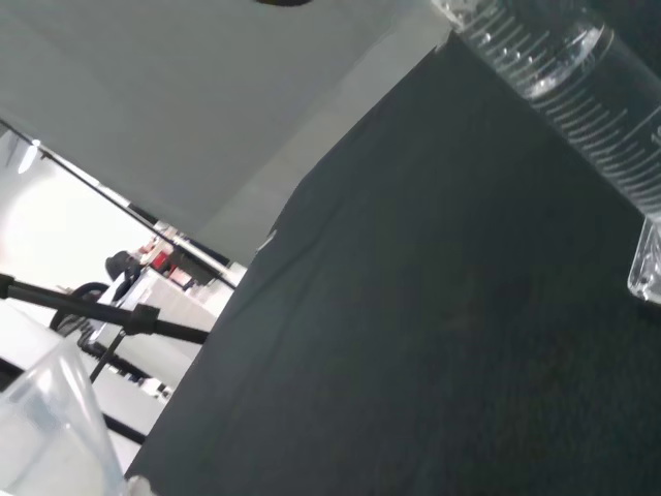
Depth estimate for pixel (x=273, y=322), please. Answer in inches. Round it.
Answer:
About 22 in
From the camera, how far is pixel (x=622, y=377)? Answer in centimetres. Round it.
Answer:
About 18 cm
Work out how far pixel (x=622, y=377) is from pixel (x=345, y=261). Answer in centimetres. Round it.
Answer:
About 32 cm
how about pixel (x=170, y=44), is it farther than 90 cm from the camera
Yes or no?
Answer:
Yes
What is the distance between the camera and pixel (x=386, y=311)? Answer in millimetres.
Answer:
About 353 mm
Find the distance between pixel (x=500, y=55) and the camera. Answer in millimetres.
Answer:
About 160 mm
